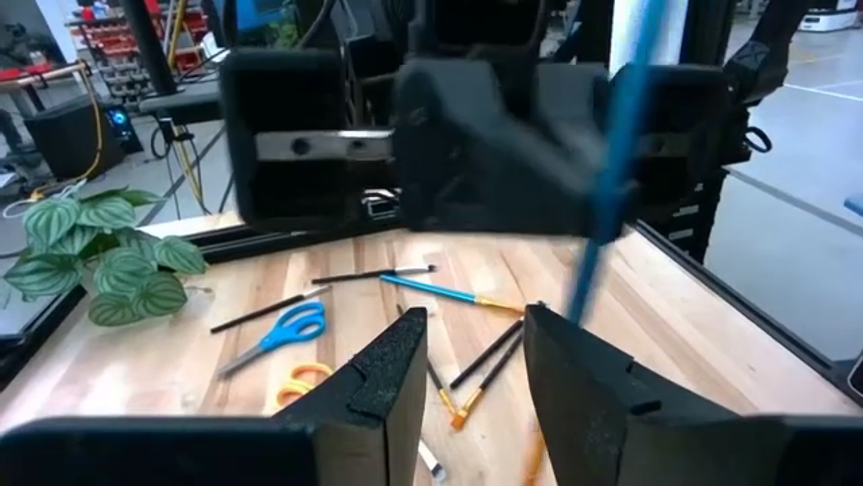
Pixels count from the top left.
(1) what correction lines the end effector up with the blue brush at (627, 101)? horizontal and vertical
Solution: 2.4 centimeters to the right, 5.3 centimeters up.
